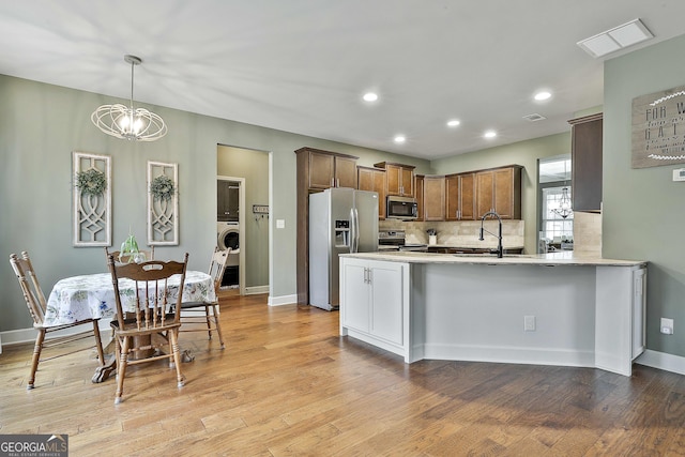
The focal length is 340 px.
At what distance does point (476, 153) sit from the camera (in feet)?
21.6

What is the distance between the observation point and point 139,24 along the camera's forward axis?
2.56m

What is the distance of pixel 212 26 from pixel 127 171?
2314mm

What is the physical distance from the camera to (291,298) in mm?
5406

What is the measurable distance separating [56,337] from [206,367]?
2.05 metres

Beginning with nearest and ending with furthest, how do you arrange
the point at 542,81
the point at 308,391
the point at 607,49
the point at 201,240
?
the point at 308,391 < the point at 607,49 < the point at 542,81 < the point at 201,240

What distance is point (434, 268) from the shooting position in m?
3.02

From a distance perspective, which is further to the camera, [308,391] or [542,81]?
[542,81]

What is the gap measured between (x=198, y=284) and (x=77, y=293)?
81cm

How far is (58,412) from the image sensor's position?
2117 millimetres

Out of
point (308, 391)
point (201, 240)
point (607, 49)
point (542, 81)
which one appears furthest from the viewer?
point (201, 240)

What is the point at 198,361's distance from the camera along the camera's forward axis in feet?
9.75

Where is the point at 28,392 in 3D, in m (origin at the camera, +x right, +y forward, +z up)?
(-2.17, 2.38, -1.13)

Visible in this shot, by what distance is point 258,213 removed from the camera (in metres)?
6.46

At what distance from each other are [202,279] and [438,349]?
2131 mm

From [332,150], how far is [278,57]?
2.91 m

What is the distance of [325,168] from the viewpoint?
18.0 ft

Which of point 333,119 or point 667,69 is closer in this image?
point 667,69

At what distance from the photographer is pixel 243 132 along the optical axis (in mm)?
4980

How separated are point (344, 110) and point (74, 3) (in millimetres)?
2800

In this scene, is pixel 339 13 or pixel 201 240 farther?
pixel 201 240

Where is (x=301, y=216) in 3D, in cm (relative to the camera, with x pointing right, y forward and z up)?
(-65, 544, 19)

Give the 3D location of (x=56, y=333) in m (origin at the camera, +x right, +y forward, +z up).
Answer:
(-3.08, 3.69, -1.13)
